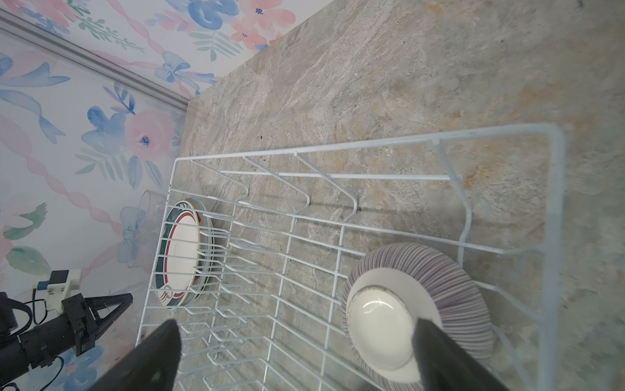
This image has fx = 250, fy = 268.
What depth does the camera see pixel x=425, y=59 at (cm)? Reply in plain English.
The depth of pixel x=425, y=59 is 27.6 cm.
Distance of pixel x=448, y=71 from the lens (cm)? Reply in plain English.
Pixel x=448, y=71 appears at a camera distance of 25.8 cm.
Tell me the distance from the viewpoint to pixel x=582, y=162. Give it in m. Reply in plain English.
The z-distance from the camera to pixel x=582, y=162 is 0.188 m.
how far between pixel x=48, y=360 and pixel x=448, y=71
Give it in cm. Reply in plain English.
Pixel x=448, y=71 lies at a distance from pixel x=48, y=360 of about 69.4 cm.
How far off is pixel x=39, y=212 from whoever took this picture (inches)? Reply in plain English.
From the lens, pixel x=39, y=212 is about 20.4 in away.
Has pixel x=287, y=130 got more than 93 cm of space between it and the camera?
no
